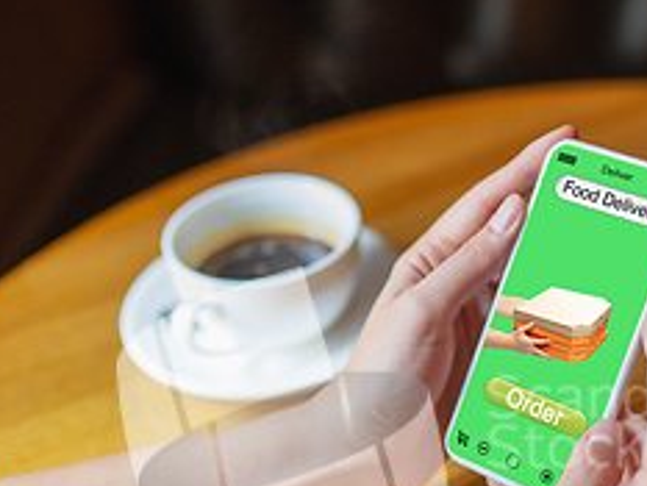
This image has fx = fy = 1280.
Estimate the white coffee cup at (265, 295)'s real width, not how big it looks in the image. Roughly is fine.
9 cm
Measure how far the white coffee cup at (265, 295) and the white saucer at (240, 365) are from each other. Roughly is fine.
5 cm
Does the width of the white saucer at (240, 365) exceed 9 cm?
yep
